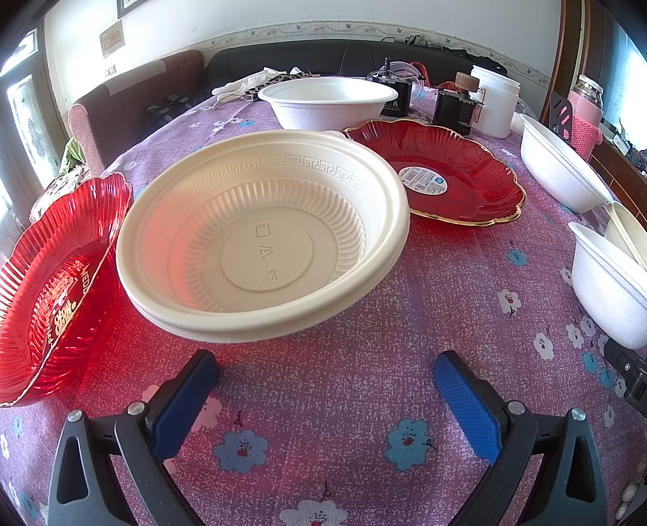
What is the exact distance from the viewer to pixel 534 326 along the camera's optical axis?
11.4 centimetres

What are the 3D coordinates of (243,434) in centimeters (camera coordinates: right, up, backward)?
(-3.4, -7.2, -8.7)

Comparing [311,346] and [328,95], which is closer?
[311,346]

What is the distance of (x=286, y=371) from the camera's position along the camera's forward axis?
10.6 centimetres

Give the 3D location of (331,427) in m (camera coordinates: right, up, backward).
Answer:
(0.003, -0.068, -0.091)

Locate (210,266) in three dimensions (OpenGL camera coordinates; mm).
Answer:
(-65, -1, -138)

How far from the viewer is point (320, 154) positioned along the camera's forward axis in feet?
0.486

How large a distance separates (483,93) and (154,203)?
41.8 cm

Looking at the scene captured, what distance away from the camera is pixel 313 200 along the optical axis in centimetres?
15.9

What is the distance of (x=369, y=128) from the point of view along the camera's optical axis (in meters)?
0.217

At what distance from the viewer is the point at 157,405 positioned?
6.1cm

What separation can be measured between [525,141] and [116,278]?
0.376 meters

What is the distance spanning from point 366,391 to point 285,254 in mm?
83

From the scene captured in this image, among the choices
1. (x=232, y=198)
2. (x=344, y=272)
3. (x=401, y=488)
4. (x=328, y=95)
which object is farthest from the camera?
(x=328, y=95)

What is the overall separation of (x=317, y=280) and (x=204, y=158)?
0.351ft

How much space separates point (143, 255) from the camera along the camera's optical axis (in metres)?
0.102

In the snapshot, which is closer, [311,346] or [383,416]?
[383,416]

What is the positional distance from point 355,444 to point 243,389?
5.4 cm

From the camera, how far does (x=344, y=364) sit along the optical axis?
0.109m

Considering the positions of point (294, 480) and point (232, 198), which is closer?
point (294, 480)

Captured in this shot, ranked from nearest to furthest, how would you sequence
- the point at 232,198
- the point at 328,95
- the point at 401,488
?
the point at 401,488 < the point at 232,198 < the point at 328,95

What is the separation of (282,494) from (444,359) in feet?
0.293

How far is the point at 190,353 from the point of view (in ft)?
0.363
